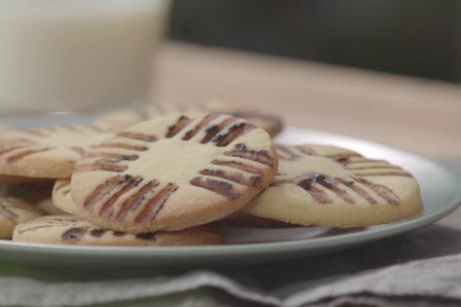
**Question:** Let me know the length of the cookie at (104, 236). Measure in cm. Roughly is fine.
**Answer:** 5 centimetres

